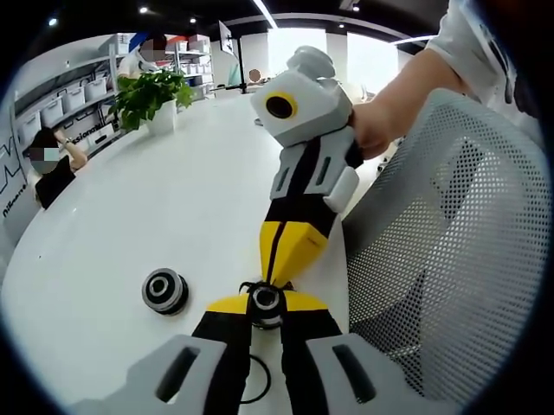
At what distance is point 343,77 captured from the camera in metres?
3.75

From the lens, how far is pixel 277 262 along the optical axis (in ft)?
0.39

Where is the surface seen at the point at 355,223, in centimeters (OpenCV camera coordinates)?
(9.3, 1.5, 19.8)

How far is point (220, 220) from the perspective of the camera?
21.0 cm

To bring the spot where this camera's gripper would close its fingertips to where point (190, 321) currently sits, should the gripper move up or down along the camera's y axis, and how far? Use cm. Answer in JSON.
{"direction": "down", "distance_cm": 3.4}

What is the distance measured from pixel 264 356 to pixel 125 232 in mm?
241

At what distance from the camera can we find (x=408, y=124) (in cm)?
15.9

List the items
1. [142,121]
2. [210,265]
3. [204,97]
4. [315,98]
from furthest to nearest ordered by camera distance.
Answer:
[204,97]
[142,121]
[210,265]
[315,98]

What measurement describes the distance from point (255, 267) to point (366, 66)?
18.516 feet

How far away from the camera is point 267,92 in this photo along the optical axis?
124mm

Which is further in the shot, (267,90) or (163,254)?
(163,254)

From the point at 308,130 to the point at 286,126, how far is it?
0.02 m

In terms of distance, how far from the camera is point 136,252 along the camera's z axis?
0.563ft

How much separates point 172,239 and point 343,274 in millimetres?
188

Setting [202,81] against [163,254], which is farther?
[202,81]

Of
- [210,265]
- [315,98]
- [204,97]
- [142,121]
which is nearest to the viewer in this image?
[315,98]

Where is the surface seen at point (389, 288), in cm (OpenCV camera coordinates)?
(10.3, 7.0, 13.0)

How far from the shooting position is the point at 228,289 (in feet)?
0.48

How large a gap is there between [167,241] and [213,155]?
0.751 ft

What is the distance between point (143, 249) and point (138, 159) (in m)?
0.39

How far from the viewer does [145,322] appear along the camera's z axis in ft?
0.37

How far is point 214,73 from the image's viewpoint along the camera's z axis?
349.2cm

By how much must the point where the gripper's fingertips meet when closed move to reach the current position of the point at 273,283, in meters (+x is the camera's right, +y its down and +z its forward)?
(-0.005, -0.009, 0.002)

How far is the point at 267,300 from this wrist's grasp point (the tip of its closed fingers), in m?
0.01

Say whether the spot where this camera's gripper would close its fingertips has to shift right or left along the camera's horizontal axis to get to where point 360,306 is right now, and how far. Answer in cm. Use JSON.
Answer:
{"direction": "right", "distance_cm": 7.9}

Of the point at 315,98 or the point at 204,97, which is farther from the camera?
the point at 204,97

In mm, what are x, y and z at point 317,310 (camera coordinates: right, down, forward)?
(22, 51, 82)
